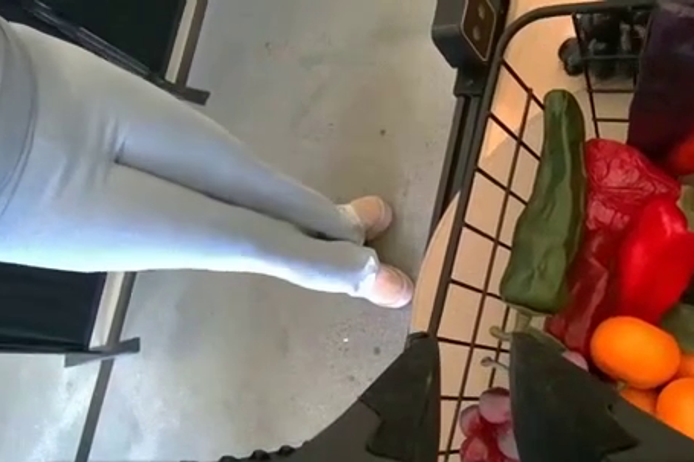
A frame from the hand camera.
> The red chili at column 665, row 252: how wide?
About 1.5 inches.
> Work out how long the red chili at column 665, row 252 is.
I'd put the red chili at column 665, row 252 at 2.3 inches.
